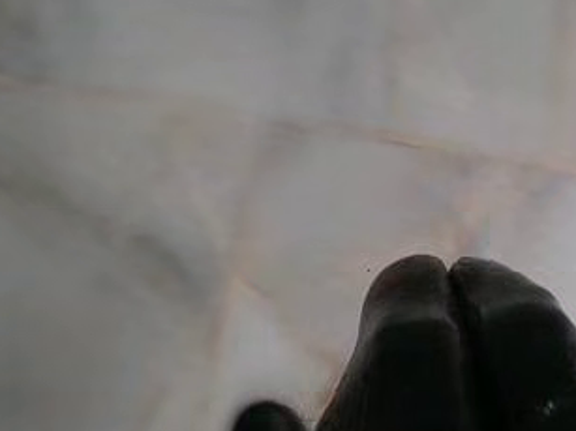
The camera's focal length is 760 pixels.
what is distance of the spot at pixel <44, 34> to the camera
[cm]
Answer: It's roughly 81.6 cm from the lens.
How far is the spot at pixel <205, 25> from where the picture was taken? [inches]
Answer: Approximately 29.6 in.
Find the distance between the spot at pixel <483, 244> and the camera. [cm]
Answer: It's roughly 64.2 cm from the lens.
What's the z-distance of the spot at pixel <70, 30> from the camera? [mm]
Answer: 806 mm from the camera.
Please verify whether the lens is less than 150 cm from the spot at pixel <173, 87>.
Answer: yes
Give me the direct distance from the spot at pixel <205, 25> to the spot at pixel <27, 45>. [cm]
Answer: About 20.0 cm apart.
